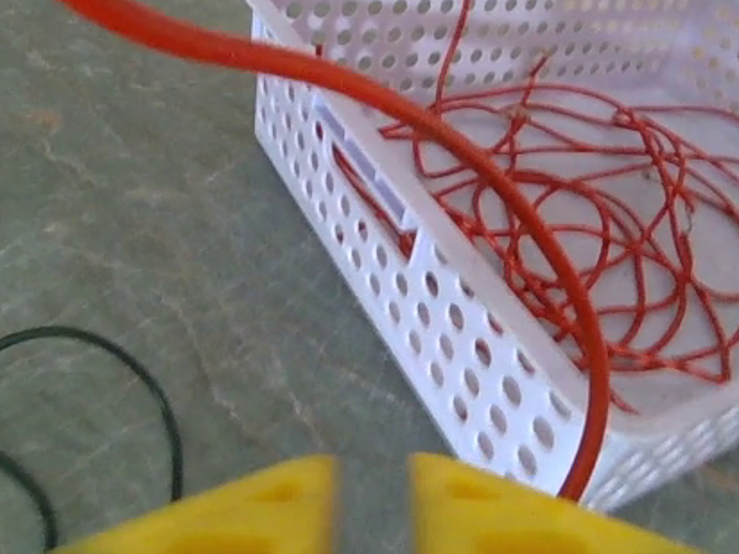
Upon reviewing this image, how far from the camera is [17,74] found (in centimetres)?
35.7

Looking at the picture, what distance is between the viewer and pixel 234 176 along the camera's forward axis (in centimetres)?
33.3

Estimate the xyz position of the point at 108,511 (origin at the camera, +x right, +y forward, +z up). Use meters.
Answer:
(-0.077, 0.212, -0.069)

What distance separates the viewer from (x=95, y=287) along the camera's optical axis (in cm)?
27.0

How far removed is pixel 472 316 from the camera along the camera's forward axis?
0.209m

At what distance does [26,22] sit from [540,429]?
369 mm

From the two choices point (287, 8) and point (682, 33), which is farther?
point (682, 33)

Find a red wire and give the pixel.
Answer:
(330,70)

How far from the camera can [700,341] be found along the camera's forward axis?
31.0 centimetres

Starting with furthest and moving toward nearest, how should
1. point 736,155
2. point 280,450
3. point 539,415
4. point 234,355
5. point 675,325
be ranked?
point 736,155
point 675,325
point 234,355
point 280,450
point 539,415

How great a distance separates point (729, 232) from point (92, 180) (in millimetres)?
325

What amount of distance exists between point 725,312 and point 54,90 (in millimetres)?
348

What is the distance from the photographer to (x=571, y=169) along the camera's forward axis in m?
0.386

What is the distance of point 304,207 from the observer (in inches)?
12.26

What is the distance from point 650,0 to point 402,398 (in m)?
0.322

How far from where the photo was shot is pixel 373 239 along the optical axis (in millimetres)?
254

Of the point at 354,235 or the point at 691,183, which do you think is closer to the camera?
the point at 354,235

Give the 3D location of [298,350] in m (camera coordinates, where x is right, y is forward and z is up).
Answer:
(-0.027, 0.268, -0.027)
